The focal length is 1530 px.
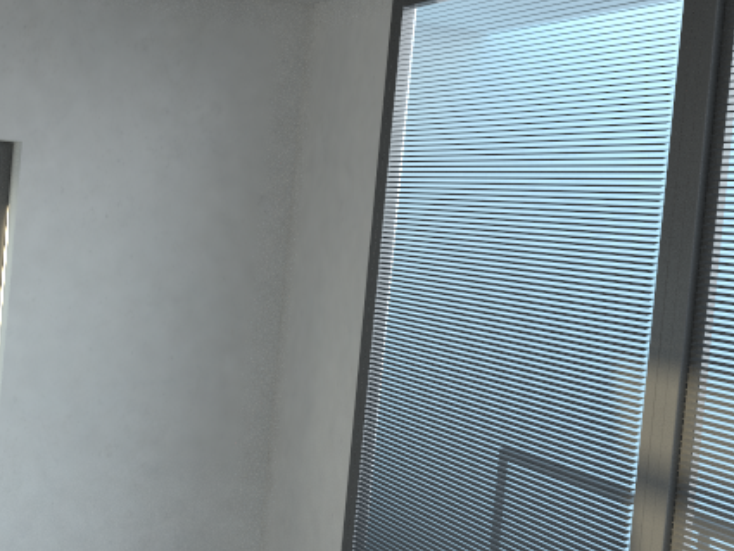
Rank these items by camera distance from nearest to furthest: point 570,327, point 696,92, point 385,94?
1. point 696,92
2. point 570,327
3. point 385,94

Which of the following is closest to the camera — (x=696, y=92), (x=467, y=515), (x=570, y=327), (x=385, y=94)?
(x=696, y=92)

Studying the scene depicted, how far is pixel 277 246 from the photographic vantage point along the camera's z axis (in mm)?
6511

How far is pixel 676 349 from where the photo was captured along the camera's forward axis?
3840mm

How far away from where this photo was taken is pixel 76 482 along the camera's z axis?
6240mm

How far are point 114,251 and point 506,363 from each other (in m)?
2.16

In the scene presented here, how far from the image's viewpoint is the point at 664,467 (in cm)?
385

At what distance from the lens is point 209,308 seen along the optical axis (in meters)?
6.41

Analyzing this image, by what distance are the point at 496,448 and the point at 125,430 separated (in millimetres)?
2140

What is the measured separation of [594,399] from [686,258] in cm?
55

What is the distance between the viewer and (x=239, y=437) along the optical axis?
6.50m

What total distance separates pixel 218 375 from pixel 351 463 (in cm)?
98

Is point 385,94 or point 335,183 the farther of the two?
point 335,183

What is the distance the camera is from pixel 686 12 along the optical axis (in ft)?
12.8

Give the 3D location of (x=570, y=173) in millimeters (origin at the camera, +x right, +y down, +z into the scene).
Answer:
(588, -294, 4412)

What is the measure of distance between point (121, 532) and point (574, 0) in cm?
310

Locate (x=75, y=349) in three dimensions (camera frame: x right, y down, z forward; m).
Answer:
(-1.18, 0.30, 6.20)

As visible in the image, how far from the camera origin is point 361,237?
577cm

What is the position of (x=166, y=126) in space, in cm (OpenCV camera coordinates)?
(-82, -61, 629)

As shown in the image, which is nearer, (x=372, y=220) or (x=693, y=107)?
(x=693, y=107)

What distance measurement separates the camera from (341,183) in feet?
19.7

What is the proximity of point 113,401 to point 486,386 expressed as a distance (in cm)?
208

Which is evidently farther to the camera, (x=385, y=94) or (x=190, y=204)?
(x=190, y=204)
